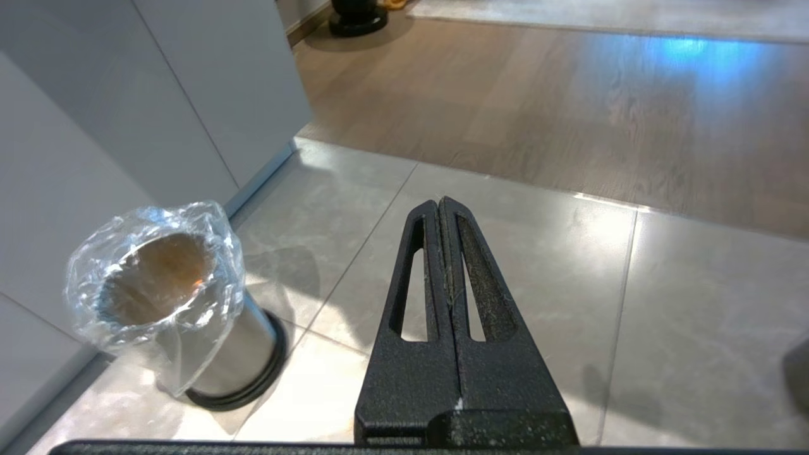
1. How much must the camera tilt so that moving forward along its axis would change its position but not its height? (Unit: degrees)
About 48°
